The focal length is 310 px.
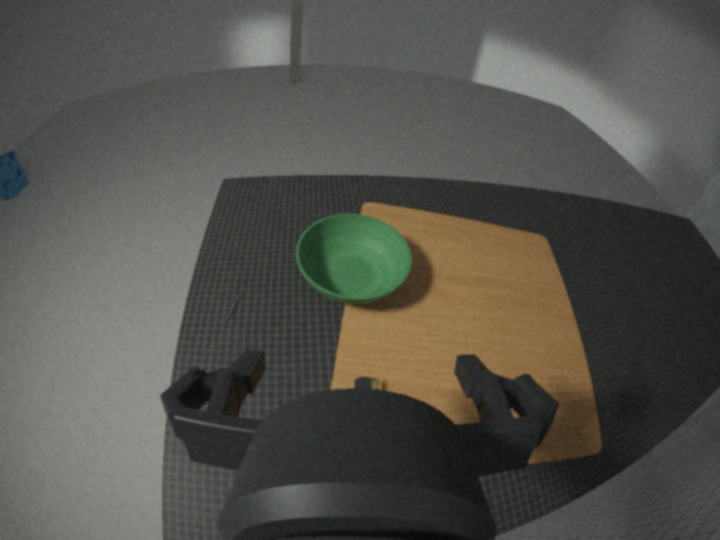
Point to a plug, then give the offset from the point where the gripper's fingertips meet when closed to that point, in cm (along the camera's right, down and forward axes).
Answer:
(367, 383), offset (0.7, 7.5, 17.5)

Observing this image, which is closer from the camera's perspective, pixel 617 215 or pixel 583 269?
pixel 583 269

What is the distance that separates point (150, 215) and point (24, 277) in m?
0.968

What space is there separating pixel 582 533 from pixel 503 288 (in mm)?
605

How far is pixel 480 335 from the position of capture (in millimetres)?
372

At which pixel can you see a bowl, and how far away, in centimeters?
[353,258], 43.0 centimeters

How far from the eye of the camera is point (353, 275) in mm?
411

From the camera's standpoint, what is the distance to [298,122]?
2369 millimetres

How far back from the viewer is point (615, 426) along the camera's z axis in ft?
0.945

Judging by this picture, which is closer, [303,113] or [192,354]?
[192,354]

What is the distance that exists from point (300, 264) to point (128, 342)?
3.749ft

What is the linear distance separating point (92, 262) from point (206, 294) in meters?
1.504

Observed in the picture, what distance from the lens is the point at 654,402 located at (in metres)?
0.307

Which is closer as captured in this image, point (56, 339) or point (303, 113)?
point (56, 339)

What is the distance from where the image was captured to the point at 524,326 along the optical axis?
38.6 centimetres

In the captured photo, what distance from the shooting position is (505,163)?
2.296 metres

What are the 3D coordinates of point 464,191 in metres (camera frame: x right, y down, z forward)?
(0.204, -0.154, 0.580)

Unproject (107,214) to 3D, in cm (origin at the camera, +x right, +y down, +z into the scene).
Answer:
(-156.7, -34.6, 148.6)

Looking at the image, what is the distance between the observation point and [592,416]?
300 millimetres
